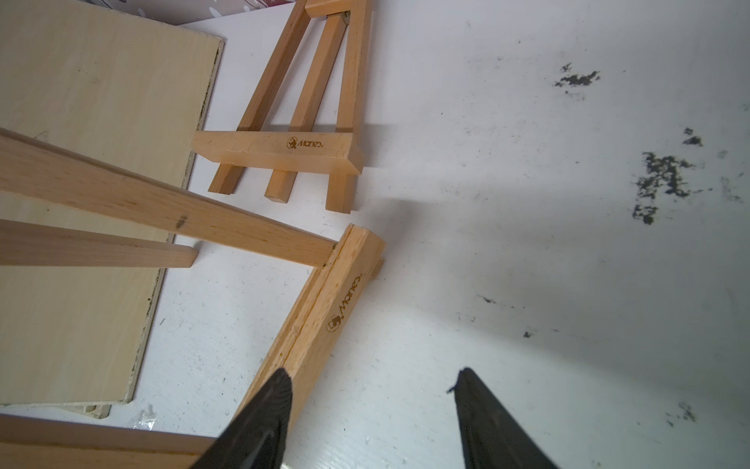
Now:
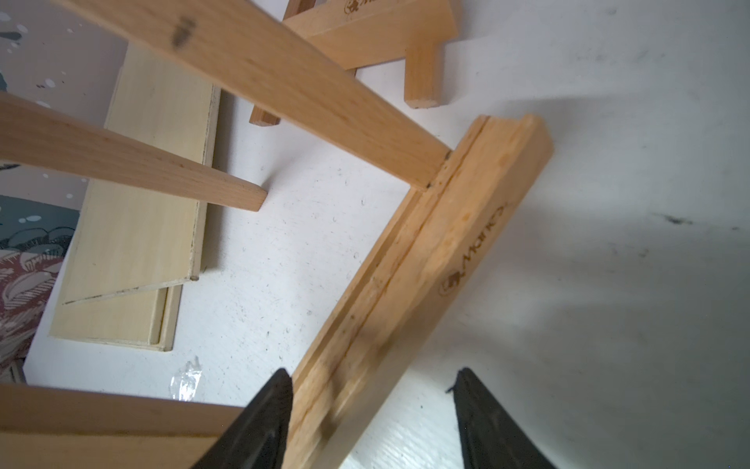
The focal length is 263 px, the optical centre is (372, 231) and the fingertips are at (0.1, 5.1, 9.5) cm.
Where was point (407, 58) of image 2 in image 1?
[329, 181]
